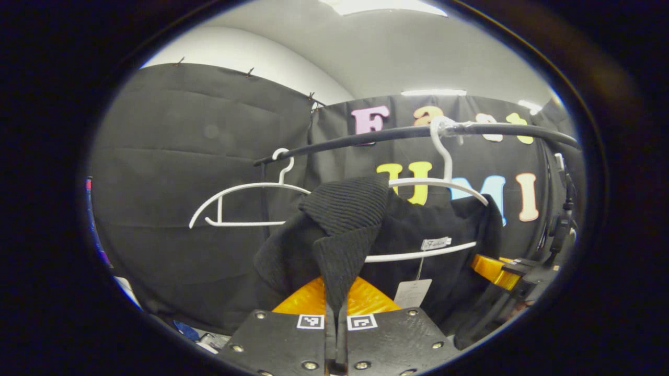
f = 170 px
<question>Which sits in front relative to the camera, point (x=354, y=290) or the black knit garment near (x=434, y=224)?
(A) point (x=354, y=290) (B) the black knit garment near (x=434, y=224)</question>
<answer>A</answer>
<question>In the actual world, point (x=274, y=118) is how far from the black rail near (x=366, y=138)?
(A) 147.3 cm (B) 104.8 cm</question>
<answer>B</answer>
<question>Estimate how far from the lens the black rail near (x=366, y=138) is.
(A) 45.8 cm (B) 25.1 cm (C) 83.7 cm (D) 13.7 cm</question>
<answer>B</answer>
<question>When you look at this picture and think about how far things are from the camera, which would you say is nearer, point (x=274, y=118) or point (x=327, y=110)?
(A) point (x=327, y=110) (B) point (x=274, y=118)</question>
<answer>B</answer>
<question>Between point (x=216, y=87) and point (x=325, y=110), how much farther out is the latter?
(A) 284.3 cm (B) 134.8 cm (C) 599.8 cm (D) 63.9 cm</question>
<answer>D</answer>
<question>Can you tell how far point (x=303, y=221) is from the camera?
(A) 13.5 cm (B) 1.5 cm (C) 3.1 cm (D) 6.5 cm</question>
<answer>A</answer>
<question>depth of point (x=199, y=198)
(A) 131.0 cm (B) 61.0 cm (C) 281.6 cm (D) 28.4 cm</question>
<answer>B</answer>
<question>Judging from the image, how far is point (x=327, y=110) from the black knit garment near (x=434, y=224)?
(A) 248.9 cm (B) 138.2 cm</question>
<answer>B</answer>
